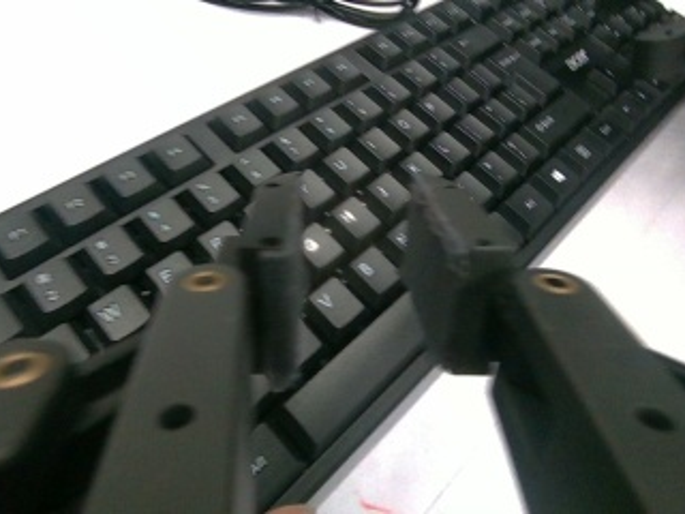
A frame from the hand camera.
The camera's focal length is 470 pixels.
From the lens, the spot at (x=504, y=463) is about 5.9 in away.
From the lens, the spot at (x=649, y=200) is about 9.1 in away.
From the lens, the spot at (x=300, y=116) is about 7.4 in away.
From the lens, the spot at (x=37, y=358) is about 2.4 in away.
